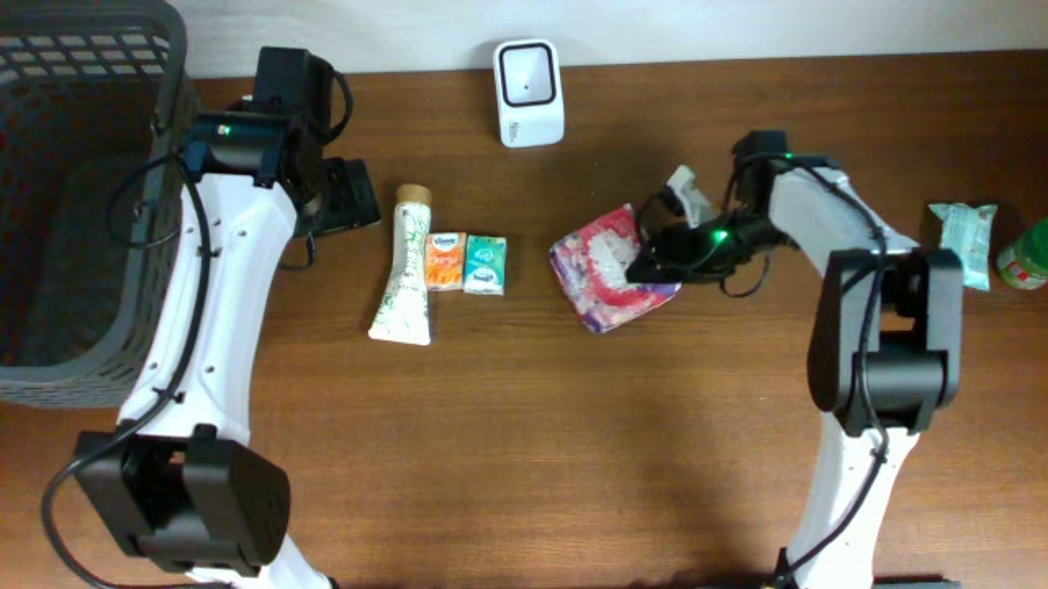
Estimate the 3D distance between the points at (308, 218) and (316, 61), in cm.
13.2
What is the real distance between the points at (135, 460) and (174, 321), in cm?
9.2
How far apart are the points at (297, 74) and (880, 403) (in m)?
0.51
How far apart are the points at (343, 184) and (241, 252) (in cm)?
23.6
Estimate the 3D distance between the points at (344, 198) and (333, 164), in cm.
3.4
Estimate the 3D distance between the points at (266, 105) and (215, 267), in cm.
16.6
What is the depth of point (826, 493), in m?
0.63
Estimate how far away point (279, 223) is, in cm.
51.3
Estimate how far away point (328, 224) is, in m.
0.70
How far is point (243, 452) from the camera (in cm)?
43.6
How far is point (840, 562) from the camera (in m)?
0.64
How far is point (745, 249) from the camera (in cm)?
82.8
